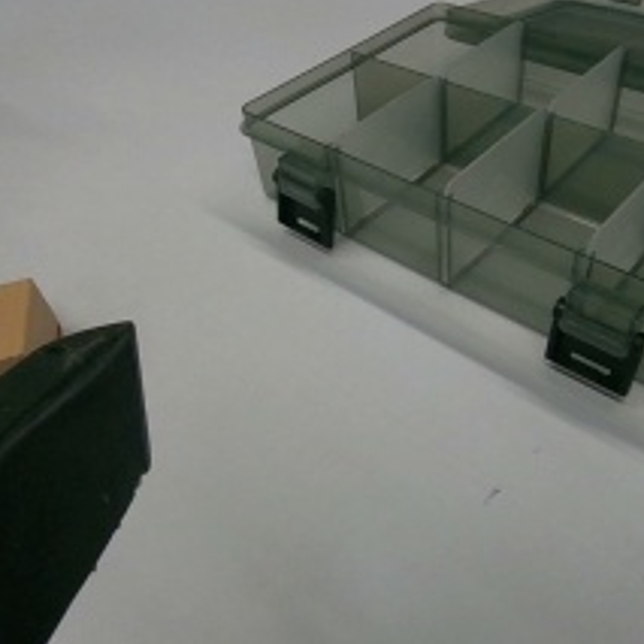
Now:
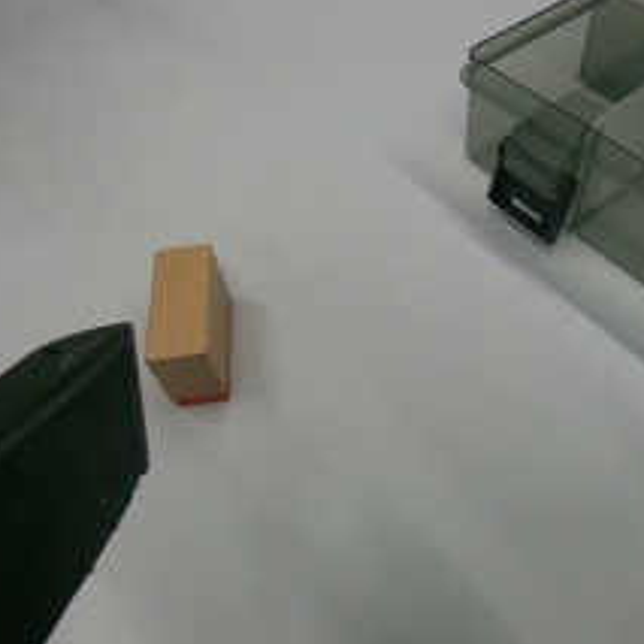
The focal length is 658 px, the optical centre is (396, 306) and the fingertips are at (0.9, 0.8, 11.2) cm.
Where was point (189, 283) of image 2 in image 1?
[11, 310]
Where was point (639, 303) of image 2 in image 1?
[404, 282]
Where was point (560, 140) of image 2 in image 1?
[313, 161]
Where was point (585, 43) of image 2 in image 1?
[355, 98]
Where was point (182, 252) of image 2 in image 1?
[7, 287]
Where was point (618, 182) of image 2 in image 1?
[382, 196]
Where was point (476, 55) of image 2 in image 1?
[249, 112]
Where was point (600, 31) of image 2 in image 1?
[364, 87]
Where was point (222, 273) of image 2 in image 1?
[47, 303]
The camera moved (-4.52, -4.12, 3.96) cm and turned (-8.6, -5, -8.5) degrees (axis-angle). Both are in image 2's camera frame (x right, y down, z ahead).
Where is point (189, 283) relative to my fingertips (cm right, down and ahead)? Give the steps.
In image 1: (11, 310)
Lens distortion: small
Corrected for the turn = (11, 310) rotated by (8.6, 5, 8.5) degrees = (90, 161)
Shift in y = 161 - 283 = -122 px
Pixels from centre = 161 - 306 = -145 px
Depth = (focal length × move down - pixels from centre × move ahead) / shift = (658 × (-4.12) - (-145) × 3.96) / (-122) = (-2710.96 - (-574.2)) / (-122) = -2136.76 / (-122) = 17.5 cm
Right of the camera = (x - centre x) × depth / focal length = (189 - 396) × 17.5 / 658 = -5.5 cm
Down from the camera = (y - centre y) × depth / focal length = (283 - 306) × 17.5 / 658 = -0.6 cm
Offset = (right, down, depth) - fingertips = (-5.5, -0.6, 17.5) - (0.9, 0.8, 11.2) = (-6.4, -1.4, 6.3) cm
Between the fingers? no
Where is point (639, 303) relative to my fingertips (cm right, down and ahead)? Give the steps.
In image 1: (404, 282)
Lens distortion: small
Corrected for the turn = (404, 282) rotated by (8.6, 5, 8.5) degrees = (473, 188)
Shift in x = 473 - 639 = -166 px
Pixels from centre = 473 - 396 = 77 px
Depth = (focal length × move right - pixels from centre × move ahead) / shift = (658 × (-4.52) - 77 × 3.96) / (-166) = (-2974.16 - 304.92) / (-166) = -3279.08 / (-166) = 19.8 cm
Right of the camera = (x - centre x) × depth / focal length = (639 - 396) × 19.8 / 658 = 7.3 cm
Down from the camera = (y - centre y) × depth / focal length = (303 - 306) × 19.8 / 658 = -0.1 cm
Offset = (right, down, depth) - fingertips = (7.3, -0.1, 19.8) - (0.9, 0.8, 11.2) = (6.4, -0.9, 8.6) cm
Between the fingers? no
